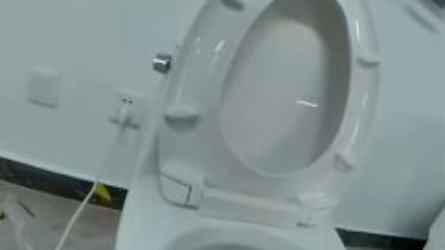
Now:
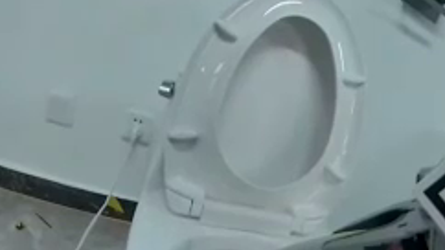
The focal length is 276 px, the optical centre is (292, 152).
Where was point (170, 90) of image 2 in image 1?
[165, 64]
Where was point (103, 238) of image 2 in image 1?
[90, 227]
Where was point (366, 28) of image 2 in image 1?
[373, 9]
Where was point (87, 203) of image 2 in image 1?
[73, 190]
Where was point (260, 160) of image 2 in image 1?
[264, 144]
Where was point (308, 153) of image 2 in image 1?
[317, 137]
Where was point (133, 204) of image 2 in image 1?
[122, 192]
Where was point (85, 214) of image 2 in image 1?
[71, 202]
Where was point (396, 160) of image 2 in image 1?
[403, 149]
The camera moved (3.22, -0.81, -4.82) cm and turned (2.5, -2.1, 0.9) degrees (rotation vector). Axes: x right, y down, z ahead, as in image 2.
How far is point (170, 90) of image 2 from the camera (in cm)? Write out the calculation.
Match in image 1: (165, 64)
Lens distortion: too large to triangulate
Estimated depth ~ 46.5 cm
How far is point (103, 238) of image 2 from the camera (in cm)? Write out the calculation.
Match in image 1: (90, 227)
Lens distortion: too large to triangulate
Estimated depth ~ 78.5 cm
